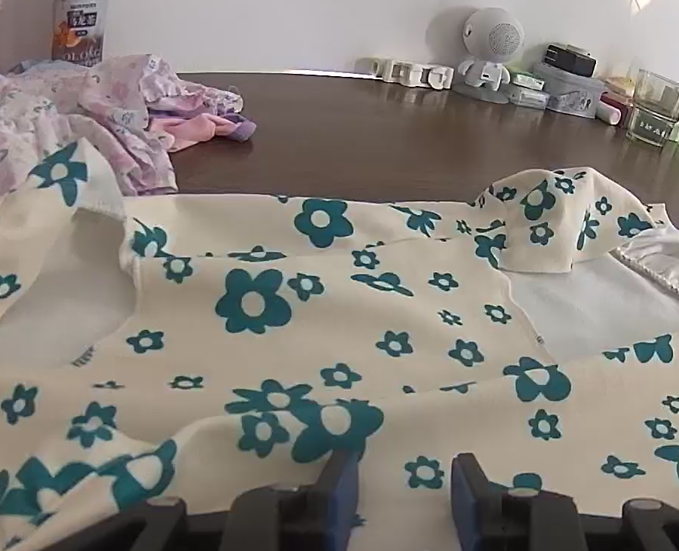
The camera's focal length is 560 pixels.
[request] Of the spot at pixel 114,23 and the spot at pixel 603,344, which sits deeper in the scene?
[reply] spot at pixel 114,23
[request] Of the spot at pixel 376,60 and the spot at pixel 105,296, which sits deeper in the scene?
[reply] spot at pixel 376,60
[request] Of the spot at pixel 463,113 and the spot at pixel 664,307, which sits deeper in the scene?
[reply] spot at pixel 463,113
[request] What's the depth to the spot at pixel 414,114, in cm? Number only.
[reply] 58.0
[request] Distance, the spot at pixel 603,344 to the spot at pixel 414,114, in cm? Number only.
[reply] 38.9
